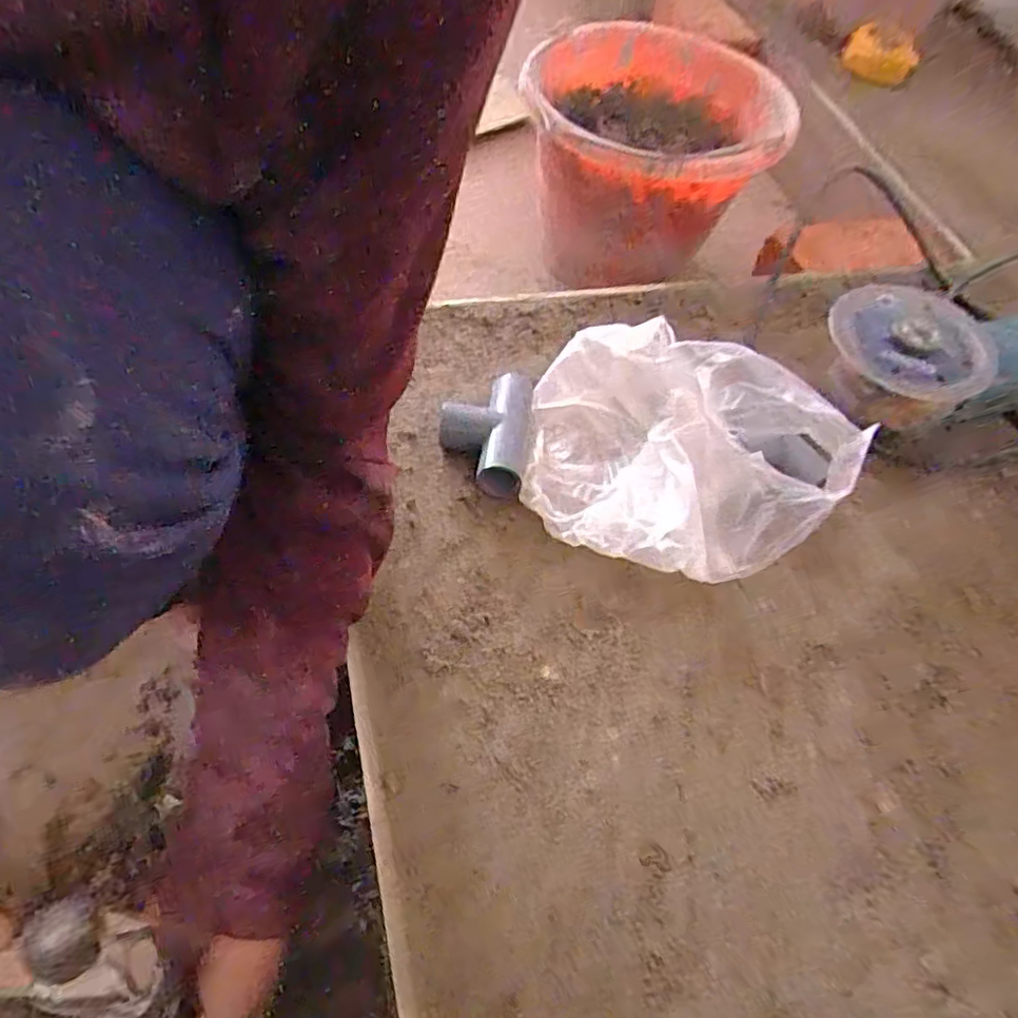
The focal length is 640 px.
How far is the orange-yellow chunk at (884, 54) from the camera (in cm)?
68.2
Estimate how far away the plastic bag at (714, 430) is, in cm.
38.8
